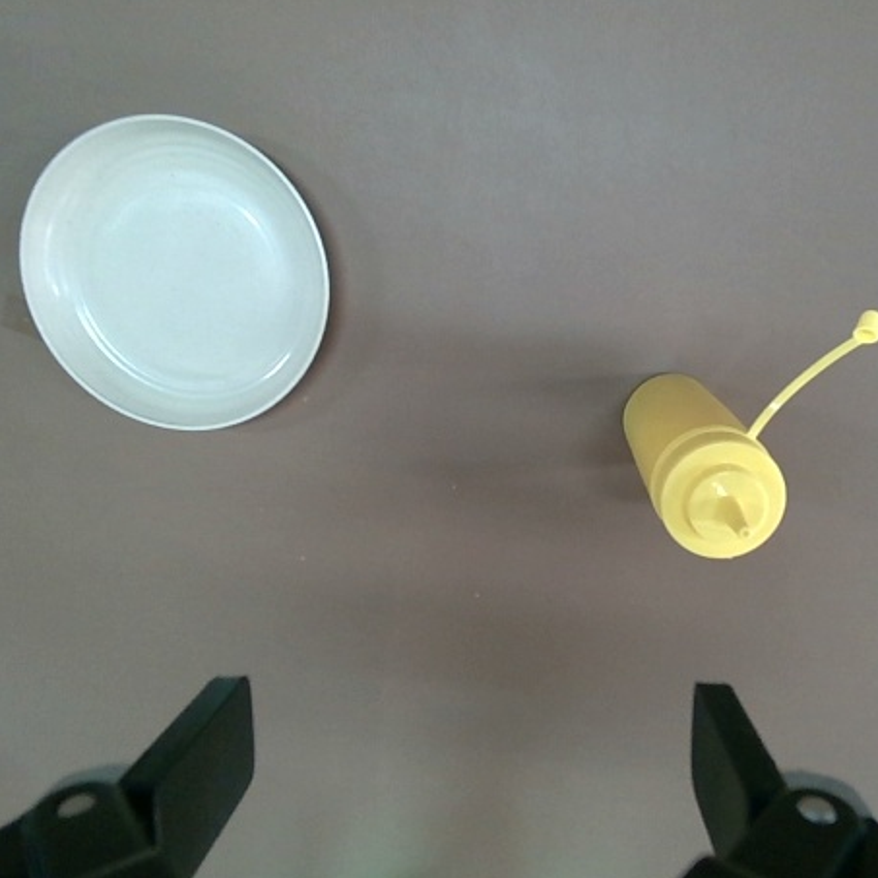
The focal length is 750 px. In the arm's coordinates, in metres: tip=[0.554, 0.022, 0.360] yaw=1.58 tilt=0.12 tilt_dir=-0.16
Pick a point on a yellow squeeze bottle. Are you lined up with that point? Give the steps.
Yellow squeeze bottle: at (714, 483)
Where the gripper would land: (517, 390)
Offset right in the image ≈ 0.097 m
Offset up in the image ≈ -0.014 m
Image right, in the arm's axes = (cos(yaw), sin(yaw)) = (cos(1.58), sin(1.58)) = (-0.009, 1.000)
Image up, in the arm's axes = (-sin(yaw), cos(yaw)) = (-1.000, -0.009)
Move = offset right × image right + offset up × image up = 0.097 × (-0.009, 1.000) + (-0.014) × (-1.000, -0.009) = (0.013, 0.097) m
Goal = tip + move = (0.554, 0.022) + (0.013, 0.097) = (0.567, 0.119) m
Length of the move = √(0.013² + 0.097²) = 0.098 m
Lined up (within 0.02 m)? 0.098 ≥ 0.02, so no
